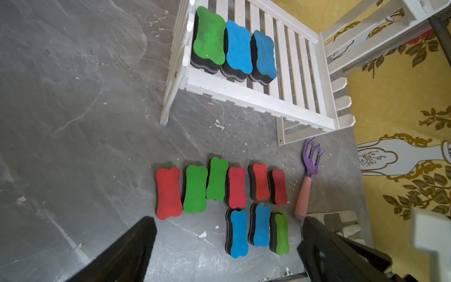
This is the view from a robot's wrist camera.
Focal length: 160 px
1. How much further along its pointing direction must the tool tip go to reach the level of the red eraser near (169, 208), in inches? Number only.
4.2
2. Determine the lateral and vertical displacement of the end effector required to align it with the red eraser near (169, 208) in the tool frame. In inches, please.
3.4 left, 4.4 down
